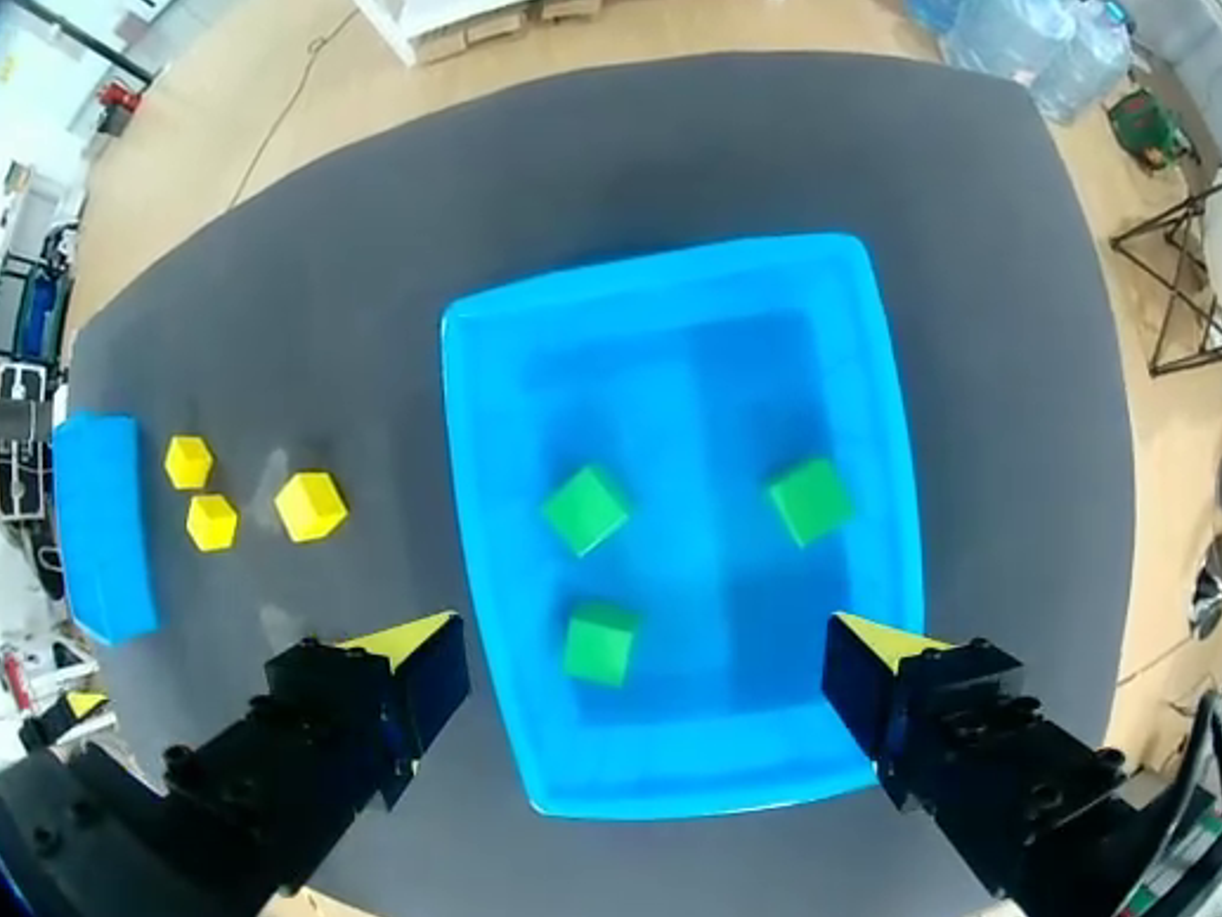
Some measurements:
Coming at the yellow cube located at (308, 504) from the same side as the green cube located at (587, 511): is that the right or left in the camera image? right
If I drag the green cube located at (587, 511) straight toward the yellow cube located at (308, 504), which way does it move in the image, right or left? left
